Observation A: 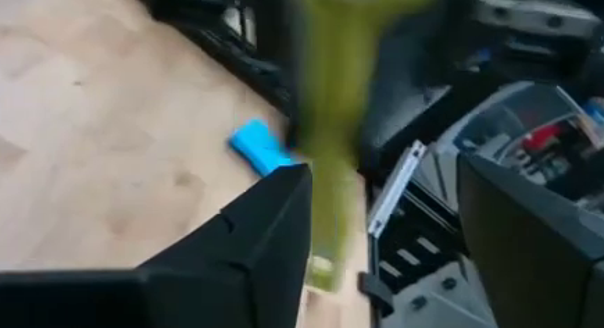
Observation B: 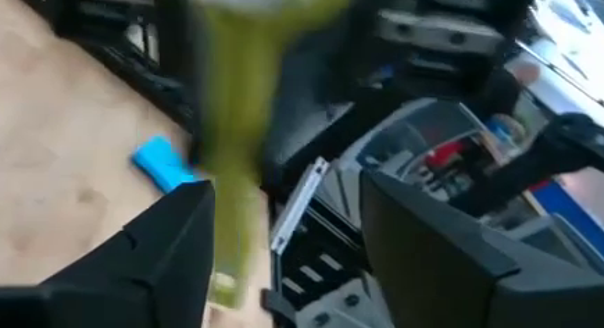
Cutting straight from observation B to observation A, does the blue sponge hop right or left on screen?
Right.

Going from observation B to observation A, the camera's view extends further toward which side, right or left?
Left.

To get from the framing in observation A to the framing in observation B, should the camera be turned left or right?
Right.

